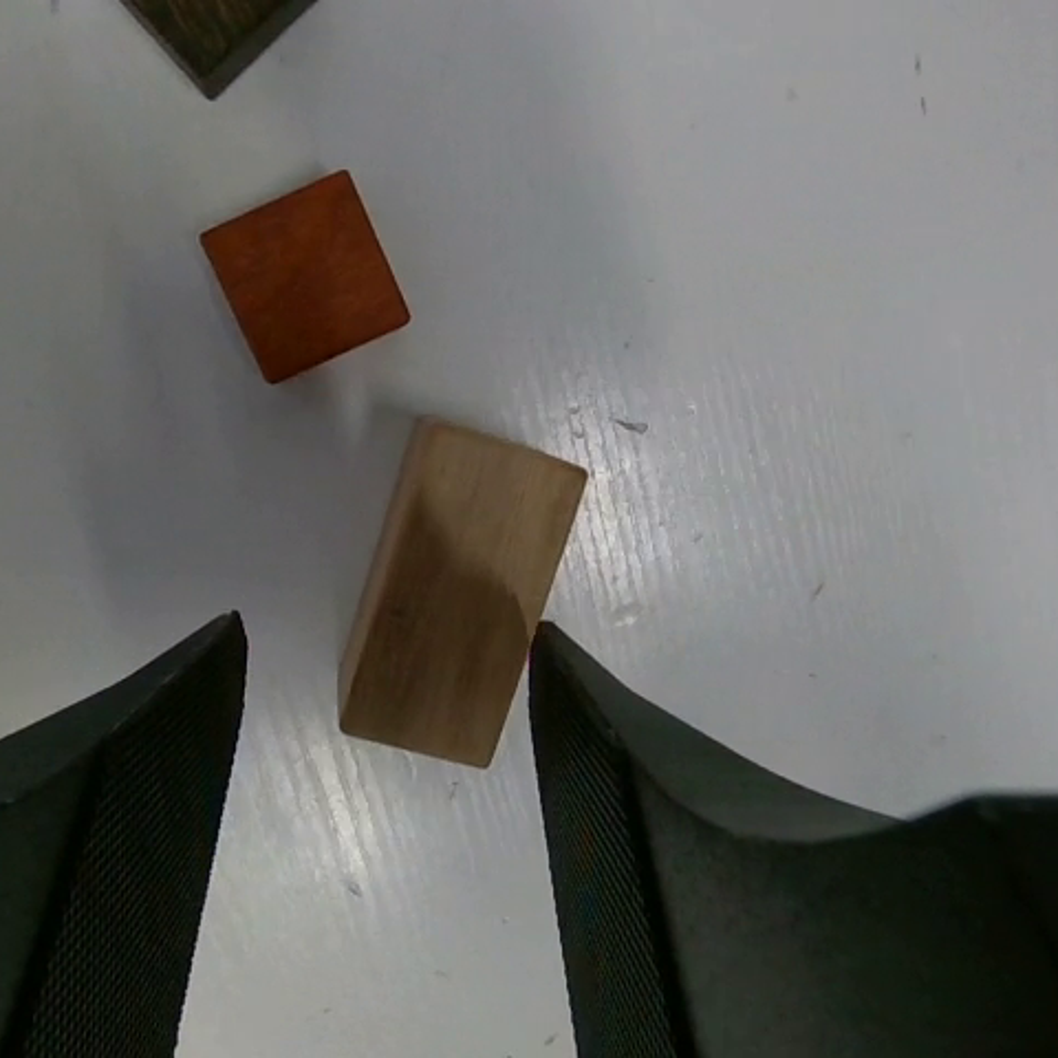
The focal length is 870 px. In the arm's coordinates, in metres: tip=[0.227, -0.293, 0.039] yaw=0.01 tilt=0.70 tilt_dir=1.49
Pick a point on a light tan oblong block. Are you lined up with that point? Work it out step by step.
Light tan oblong block: at (461, 591)
Spot straight below the gripper: (382, 627)
Error right in the image ~ 0.014 m
Error up in the image ~ 0.007 m
Image right, in the arm's axes = (cos(yaw), sin(yaw)) = (cos(0.01), sin(0.01)) = (1.000, 0.010)
Image up, in the arm's axes = (-sin(yaw), cos(yaw)) = (-0.010, 1.000)
Move = error right * image right + error up * image up = 0.014 * (1.000, 0.010) + 0.007 * (-0.010, 1.000) = (0.014, 0.007) m
New position = tip + move = (0.227, -0.293) + (0.014, 0.007) = (0.241, -0.286) m
Length of the move = sqrt(0.014**2 + 0.007**2) = 0.016 m
Lined up (within 0.02 m)? 0.016 < 0.02, so yes
